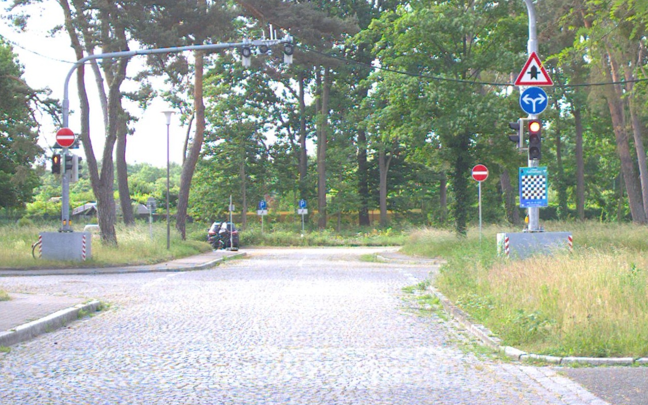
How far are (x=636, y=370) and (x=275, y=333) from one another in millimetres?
6202

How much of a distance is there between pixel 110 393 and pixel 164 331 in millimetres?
8738

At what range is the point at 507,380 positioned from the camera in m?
16.9

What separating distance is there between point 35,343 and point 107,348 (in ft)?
6.30

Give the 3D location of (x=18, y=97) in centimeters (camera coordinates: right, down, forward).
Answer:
(-957, -326, 5633)

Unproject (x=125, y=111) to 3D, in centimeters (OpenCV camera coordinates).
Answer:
(-692, -316, 6260)

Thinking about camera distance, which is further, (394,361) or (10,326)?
(10,326)

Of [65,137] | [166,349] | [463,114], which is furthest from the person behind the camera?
[463,114]

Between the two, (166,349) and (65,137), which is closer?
(166,349)

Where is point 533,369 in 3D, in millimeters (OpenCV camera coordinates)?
(2204, 1741, 18781)

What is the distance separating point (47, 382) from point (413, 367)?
3.64m

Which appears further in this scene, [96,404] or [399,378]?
[399,378]

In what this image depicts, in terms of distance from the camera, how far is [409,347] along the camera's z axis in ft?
68.7

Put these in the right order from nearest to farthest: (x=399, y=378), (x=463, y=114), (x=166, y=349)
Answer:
(x=399, y=378) < (x=166, y=349) < (x=463, y=114)

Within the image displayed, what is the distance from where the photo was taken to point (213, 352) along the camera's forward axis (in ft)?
64.7

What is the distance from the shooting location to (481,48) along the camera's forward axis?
69.0 metres

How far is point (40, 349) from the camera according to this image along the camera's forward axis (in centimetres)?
2199

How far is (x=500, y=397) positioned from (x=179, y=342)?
736 cm

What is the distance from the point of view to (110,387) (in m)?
15.8

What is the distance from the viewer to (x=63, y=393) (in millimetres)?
15420

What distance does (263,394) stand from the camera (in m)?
15.1

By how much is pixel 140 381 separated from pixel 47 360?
353 centimetres

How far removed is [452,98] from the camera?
215ft
